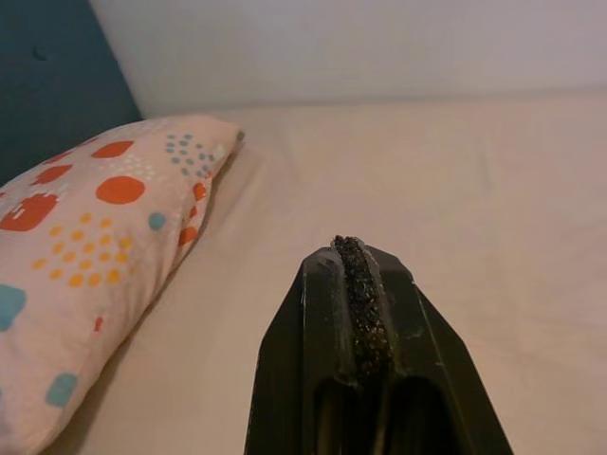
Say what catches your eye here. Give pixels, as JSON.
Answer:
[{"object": "dark headboard", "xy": [57, 85]}]

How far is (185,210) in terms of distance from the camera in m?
0.597

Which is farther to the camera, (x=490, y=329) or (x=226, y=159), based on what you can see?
(x=226, y=159)

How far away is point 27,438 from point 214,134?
1.755 ft

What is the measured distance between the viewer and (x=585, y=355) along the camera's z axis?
0.404m

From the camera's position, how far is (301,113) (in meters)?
0.953

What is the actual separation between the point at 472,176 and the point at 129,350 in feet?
1.976

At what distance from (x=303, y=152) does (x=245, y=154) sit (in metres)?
0.126

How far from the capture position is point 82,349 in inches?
16.09

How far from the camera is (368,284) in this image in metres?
0.078

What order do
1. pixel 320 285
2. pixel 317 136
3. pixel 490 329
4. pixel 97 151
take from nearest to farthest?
pixel 320 285 < pixel 490 329 < pixel 97 151 < pixel 317 136

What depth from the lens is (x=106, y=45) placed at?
3.310 feet

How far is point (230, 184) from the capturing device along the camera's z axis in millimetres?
764

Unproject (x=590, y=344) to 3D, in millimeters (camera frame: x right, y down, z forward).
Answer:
(308, 129, 413)

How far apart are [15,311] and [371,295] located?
18.00 inches

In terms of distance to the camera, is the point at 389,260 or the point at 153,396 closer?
the point at 389,260

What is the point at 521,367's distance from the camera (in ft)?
1.334

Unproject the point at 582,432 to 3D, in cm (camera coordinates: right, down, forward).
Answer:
(25.5, 19.0, 35.3)
